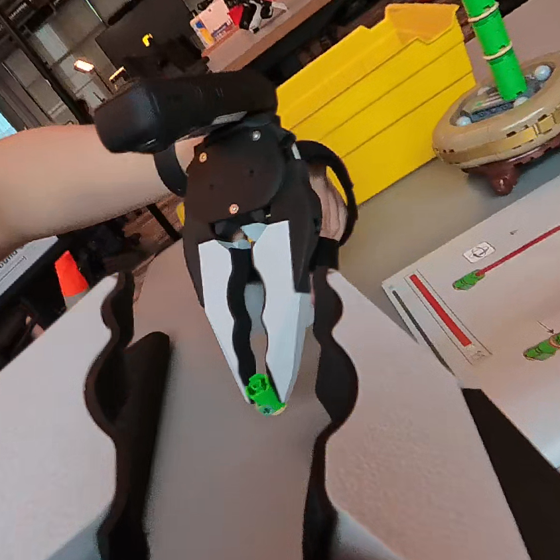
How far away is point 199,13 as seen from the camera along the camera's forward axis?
13.473 ft

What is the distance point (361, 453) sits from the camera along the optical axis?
80 mm

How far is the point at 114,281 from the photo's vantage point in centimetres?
12.2

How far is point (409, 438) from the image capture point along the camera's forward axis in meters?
0.083

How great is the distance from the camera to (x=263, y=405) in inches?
11.93

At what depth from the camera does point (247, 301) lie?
34.1 cm

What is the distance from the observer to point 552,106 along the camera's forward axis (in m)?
0.356
